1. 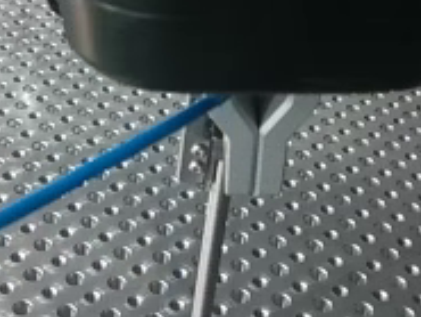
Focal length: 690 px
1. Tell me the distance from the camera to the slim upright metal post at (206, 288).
approx. 268 mm
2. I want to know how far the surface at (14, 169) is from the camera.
approx. 389 mm
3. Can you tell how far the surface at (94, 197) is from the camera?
approx. 381 mm
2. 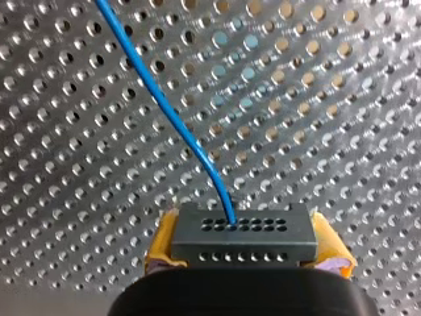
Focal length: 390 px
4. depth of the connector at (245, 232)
approx. 115 mm
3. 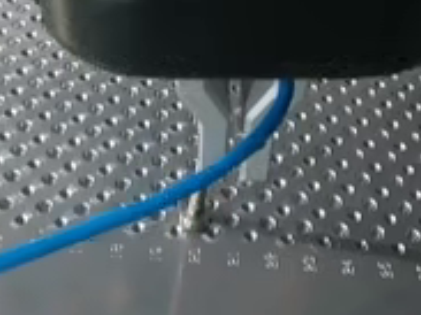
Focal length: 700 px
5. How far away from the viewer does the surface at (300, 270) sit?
approx. 361 mm
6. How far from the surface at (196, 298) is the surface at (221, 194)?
approx. 70 mm
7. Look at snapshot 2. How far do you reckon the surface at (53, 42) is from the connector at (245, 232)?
approx. 216 mm
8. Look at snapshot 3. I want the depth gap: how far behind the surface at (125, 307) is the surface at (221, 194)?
approx. 60 mm
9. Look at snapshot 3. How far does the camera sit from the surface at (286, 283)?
approx. 353 mm
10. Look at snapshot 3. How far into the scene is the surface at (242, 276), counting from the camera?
approx. 352 mm
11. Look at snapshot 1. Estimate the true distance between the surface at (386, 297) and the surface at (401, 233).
approx. 49 mm
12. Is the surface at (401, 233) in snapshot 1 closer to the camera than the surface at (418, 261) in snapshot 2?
no
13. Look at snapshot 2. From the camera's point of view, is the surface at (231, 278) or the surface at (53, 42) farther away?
the surface at (53, 42)
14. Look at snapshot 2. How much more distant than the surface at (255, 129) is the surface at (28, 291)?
approx. 78 mm
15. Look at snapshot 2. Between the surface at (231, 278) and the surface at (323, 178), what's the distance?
approx. 222 mm
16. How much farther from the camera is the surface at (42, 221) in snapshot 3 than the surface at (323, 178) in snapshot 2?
70 mm
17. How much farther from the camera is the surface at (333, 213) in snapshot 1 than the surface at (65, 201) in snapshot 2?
74 mm
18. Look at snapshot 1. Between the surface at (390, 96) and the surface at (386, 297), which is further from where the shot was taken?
the surface at (390, 96)
